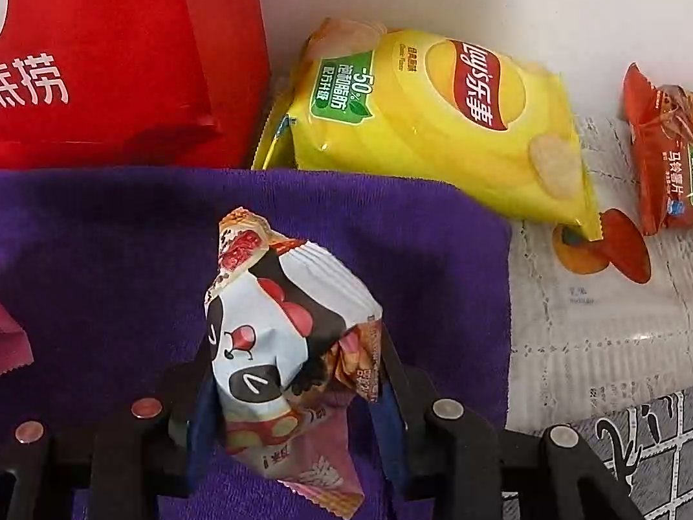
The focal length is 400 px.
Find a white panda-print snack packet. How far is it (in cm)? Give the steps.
Pixel: (294, 327)
Endpoints: (211, 352), (378, 375)
Span in pixels = sqrt((378 - 211)^2 + (375 - 352)^2) = 169 px
True span: about 4.0 cm
Depth = focal length * true span / span in pixels = 400 * 4.0 / 169 = 9.5 cm
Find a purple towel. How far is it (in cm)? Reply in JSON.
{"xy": [103, 260], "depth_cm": 18.6}
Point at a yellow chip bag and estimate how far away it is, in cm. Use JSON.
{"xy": [377, 100], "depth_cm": 17.9}
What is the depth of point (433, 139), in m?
0.175
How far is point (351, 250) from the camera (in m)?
0.169
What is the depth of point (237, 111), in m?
0.178
